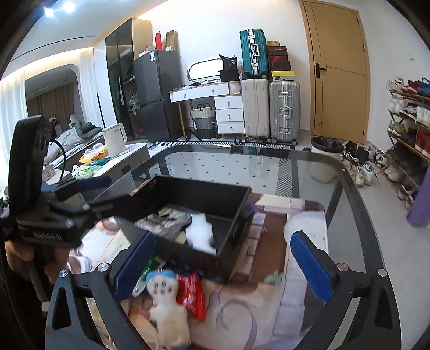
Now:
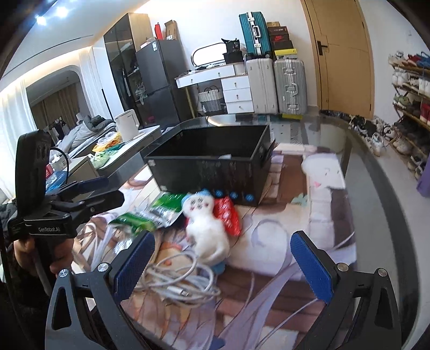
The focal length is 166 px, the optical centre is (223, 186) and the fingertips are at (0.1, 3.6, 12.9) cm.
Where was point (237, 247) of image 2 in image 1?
[201, 326]
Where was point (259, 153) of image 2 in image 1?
[232, 236]
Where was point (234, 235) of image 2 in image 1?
[198, 318]
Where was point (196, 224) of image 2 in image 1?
[159, 311]
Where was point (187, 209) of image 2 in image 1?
[151, 291]
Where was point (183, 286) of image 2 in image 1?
out of view
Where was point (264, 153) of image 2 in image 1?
[241, 226]
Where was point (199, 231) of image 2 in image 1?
[161, 320]
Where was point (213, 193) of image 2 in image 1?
[181, 266]
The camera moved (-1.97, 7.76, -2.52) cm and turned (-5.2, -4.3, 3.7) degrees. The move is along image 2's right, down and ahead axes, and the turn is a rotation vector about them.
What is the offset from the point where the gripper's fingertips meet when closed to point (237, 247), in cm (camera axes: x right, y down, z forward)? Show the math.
Match in image 1: (201, 326)
Lens distortion: too large to triangulate
Depth by eye ~ 17.5 cm
Right of the camera ~ 1.6 cm
Down from the camera ~ 6.7 cm
Offset = (right, down, depth) - fingertips = (1.6, 6.7, 17.5) - (0.1, 3.6, 12.9) = (1.5, 3.1, 4.6) cm
Would closing now pinch that exact spot? no
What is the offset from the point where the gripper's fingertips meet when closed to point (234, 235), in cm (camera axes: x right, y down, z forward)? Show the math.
Match in image 1: (198, 318)
Lens distortion: too large to triangulate
Depth by eye ~ 17.3 cm
Right of the camera ~ 1.3 cm
Down from the camera ~ 5.2 cm
Offset = (right, down, depth) - fingertips = (1.3, 5.2, 17.3) - (0.1, 3.6, 12.9) = (1.2, 1.6, 4.4) cm
Would closing now pinch that exact spot? no
